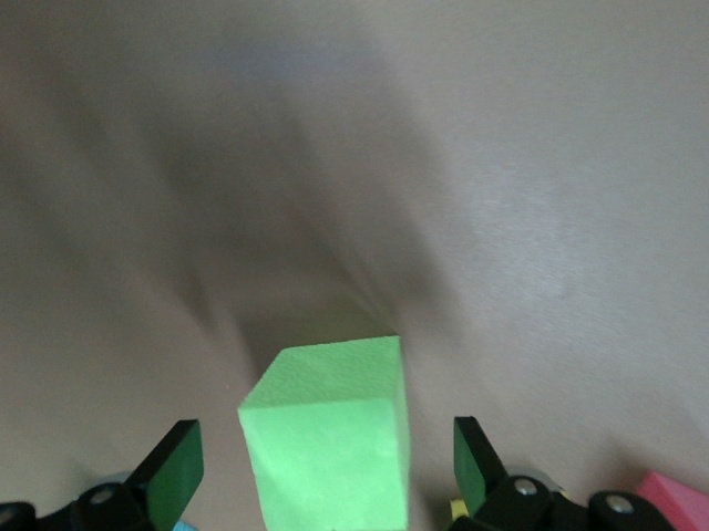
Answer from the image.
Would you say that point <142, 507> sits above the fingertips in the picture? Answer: no
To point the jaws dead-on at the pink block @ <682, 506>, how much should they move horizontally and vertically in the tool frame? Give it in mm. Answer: right by 155; down by 49
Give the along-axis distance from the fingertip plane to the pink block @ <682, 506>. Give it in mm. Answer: 18
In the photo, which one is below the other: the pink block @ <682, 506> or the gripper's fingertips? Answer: the pink block @ <682, 506>
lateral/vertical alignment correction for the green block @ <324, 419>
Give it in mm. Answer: left by 1; up by 5
